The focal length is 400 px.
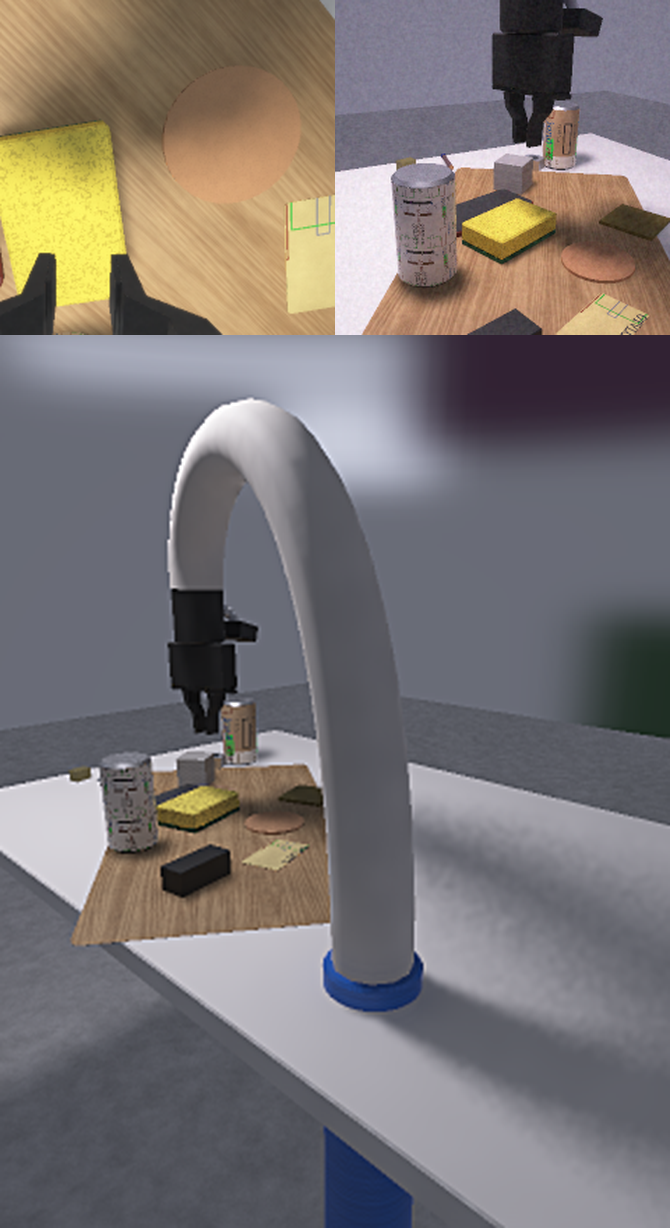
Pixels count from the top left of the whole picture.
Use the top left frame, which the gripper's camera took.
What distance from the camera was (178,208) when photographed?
0.911 ft

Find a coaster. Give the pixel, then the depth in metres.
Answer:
(232, 134), 0.271 metres

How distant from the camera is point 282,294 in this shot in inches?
12.23

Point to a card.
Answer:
(325, 252)

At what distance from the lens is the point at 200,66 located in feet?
0.86

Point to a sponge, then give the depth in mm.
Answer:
[59,204], 226 mm

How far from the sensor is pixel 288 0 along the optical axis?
26.7 centimetres

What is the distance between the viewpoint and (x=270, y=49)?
10.64 inches

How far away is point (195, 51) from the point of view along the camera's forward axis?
0.26m

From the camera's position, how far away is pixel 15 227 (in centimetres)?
22.2
